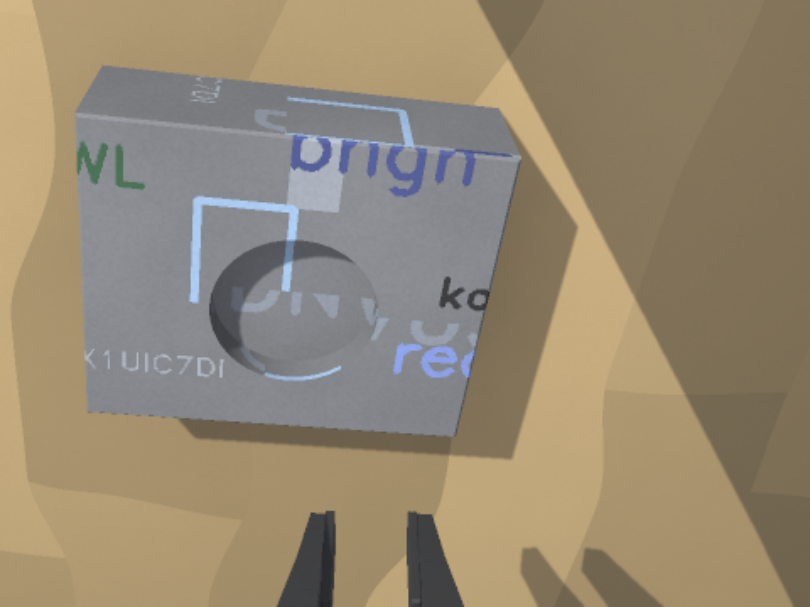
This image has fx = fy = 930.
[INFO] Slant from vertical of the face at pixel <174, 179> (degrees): 90
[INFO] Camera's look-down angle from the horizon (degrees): 57
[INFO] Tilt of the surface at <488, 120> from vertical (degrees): 0
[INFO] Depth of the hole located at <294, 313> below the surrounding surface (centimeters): 0.6
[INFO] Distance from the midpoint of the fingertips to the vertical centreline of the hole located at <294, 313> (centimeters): 1.6
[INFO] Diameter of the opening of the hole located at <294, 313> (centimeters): 2.9
